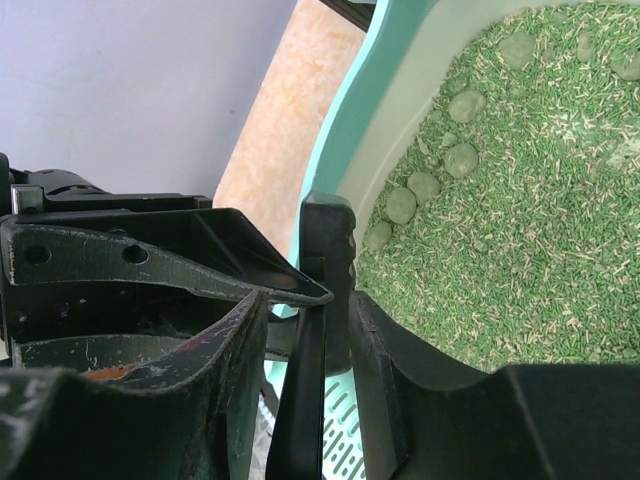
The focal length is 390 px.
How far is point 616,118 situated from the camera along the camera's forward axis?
0.310m

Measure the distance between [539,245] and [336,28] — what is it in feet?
1.459

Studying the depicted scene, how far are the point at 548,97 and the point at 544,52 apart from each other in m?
0.038

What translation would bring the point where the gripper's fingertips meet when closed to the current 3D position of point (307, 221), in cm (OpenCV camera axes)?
(-0.2, -3.1, 4.4)

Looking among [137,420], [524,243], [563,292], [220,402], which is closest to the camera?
[137,420]

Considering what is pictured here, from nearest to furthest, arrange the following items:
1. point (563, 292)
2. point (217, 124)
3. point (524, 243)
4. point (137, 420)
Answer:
1. point (137, 420)
2. point (563, 292)
3. point (524, 243)
4. point (217, 124)

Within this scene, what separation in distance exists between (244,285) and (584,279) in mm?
272

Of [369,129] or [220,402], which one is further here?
[369,129]

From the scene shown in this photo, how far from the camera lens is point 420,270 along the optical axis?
1.266ft

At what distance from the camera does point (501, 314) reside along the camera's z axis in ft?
1.109

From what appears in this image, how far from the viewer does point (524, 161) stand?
0.350 meters

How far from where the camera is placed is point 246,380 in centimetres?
10.0

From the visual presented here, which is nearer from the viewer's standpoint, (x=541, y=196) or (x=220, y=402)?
(x=220, y=402)

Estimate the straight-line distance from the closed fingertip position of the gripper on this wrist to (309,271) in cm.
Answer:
4.3

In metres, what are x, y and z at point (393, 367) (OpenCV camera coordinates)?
(0.015, 0.024, 0.077)

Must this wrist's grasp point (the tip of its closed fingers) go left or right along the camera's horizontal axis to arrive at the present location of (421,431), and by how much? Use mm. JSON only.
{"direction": "right", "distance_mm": 18}

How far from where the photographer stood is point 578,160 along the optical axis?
0.325 m

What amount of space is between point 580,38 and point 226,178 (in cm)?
58.6

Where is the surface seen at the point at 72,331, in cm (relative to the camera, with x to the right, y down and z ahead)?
(-10.2, 3.6, 16.0)

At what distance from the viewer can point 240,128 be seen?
0.791m

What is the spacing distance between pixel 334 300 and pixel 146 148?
0.643 metres

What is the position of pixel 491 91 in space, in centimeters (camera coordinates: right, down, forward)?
(16.6, -14.7, 37.5)

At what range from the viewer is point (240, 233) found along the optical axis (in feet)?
0.660

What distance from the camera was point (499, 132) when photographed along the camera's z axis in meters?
0.370

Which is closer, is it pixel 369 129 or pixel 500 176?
pixel 500 176

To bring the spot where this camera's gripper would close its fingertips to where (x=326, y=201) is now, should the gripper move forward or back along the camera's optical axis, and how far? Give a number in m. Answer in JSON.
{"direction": "forward", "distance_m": 0.050}

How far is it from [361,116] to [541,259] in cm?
19.8
